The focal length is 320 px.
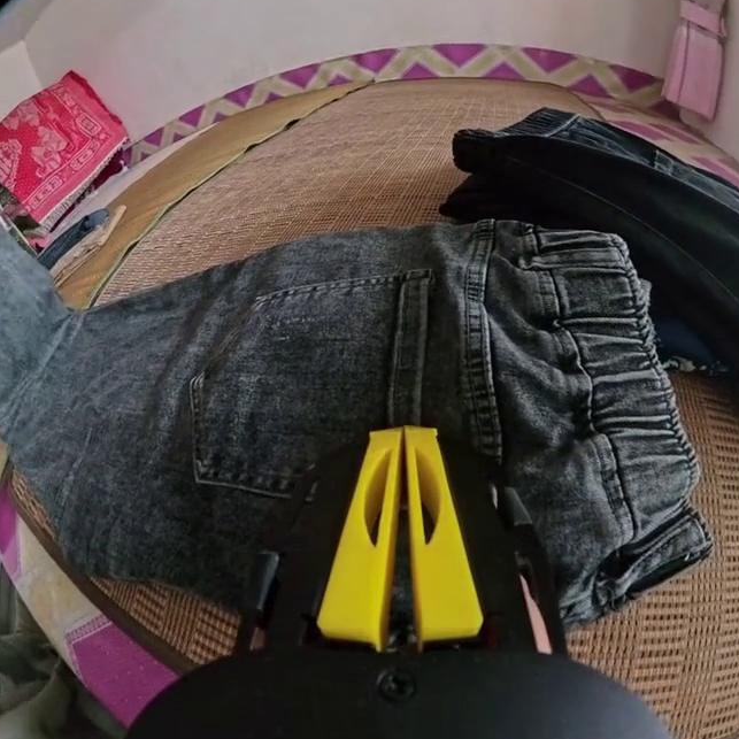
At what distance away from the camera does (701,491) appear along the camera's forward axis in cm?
14.1

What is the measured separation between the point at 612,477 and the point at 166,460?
0.304 metres

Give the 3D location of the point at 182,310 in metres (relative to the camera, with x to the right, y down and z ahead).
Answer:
(-0.216, -0.074, 0.352)

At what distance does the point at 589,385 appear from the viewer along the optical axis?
15.7cm

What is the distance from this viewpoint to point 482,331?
0.188 metres

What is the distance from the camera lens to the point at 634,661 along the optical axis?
0.096 m

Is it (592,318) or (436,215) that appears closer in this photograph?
(592,318)

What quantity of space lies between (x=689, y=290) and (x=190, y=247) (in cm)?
61.2

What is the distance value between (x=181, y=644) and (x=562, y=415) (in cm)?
30.9

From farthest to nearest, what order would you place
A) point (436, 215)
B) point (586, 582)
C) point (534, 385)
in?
point (436, 215) > point (534, 385) > point (586, 582)

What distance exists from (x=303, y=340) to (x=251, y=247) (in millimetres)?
249

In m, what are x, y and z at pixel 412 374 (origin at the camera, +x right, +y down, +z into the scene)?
(0.026, 0.002, 0.204)

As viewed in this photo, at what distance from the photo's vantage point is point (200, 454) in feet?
0.722

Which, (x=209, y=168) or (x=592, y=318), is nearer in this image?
(x=592, y=318)

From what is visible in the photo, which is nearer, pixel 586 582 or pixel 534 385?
pixel 586 582

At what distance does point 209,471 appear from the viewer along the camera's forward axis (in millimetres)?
211

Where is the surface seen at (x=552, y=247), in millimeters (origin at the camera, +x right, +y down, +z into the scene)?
(123, -90, 202)

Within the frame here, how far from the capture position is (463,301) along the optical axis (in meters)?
0.210

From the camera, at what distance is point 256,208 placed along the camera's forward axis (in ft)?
1.632

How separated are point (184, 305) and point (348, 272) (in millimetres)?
213

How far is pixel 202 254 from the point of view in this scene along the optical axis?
448 millimetres

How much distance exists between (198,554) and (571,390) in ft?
0.847

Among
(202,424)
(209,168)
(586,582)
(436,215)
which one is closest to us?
(586,582)
